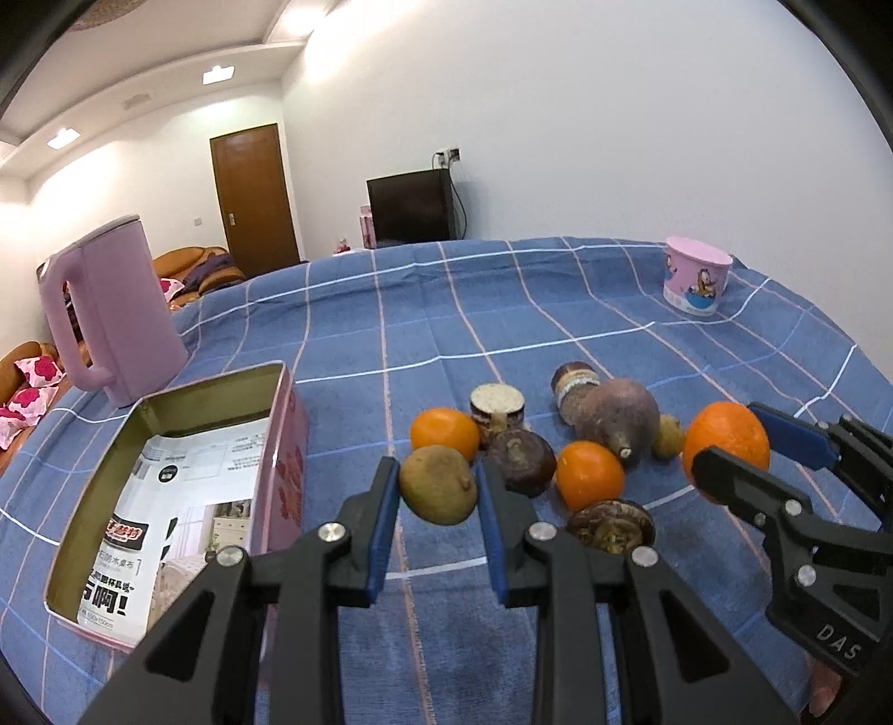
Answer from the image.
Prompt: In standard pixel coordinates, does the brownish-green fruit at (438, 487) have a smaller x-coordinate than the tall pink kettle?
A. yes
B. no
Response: B. no

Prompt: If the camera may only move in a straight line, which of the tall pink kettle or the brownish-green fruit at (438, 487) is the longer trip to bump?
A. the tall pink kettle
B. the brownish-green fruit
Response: A. the tall pink kettle

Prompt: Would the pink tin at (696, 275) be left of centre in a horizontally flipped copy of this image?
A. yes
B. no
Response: A. yes

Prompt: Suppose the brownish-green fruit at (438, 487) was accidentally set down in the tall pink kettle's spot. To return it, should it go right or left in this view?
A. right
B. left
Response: A. right

